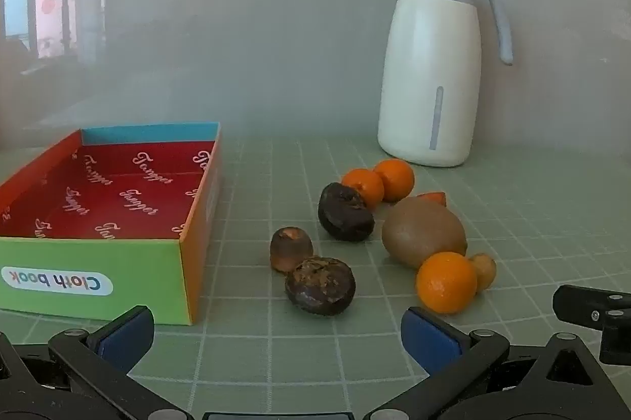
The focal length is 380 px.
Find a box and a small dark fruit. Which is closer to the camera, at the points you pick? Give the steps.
Box: pixel (100, 228), depth ≈ 29.8 cm
Small dark fruit: pixel (291, 247), depth ≈ 24.7 cm
Comparison: 24.7 < 29.8
Closer to the camera: small dark fruit
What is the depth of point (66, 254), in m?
0.177
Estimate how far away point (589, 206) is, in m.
0.357
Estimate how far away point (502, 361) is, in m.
0.078
